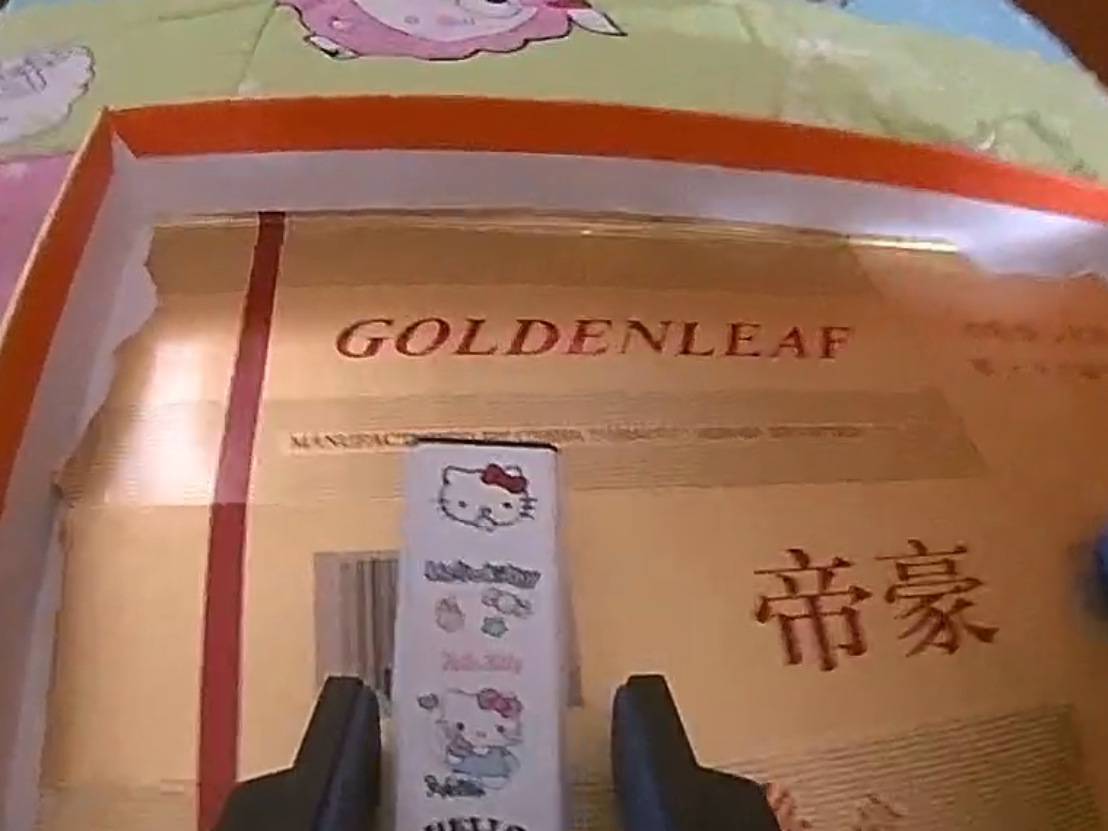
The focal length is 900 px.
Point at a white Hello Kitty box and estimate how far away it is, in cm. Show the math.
Pixel: (485, 690)
Edges: (390, 692), (566, 694)
Apparent size = √((566 - 390)² + (694 - 692)²) = 176 px
Actual size ≈ 2.4 cm
Depth = focal length · actual size / apparent size = 900 · 2.4 / 176 = 12.3 cm
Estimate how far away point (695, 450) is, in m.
0.167
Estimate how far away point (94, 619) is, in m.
0.133
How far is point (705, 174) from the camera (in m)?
0.203
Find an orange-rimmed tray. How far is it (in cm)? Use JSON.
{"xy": [626, 138], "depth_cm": 19.5}
